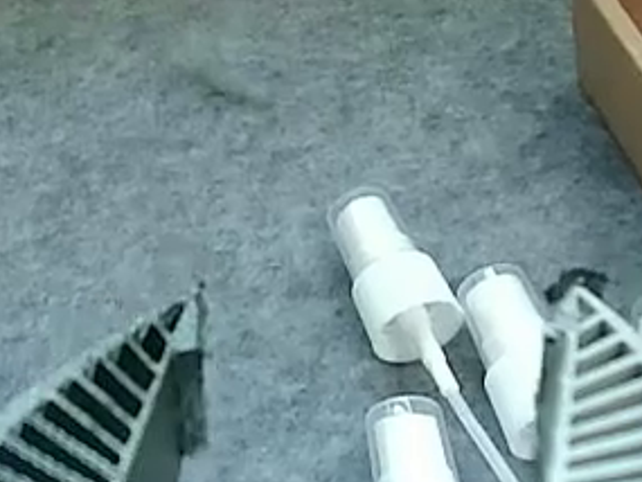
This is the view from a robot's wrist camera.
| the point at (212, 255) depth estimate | 0.28 m |
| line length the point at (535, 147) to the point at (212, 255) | 0.09 m |
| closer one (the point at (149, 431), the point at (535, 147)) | the point at (149, 431) |
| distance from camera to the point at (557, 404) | 0.11 m |
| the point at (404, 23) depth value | 0.32 m |
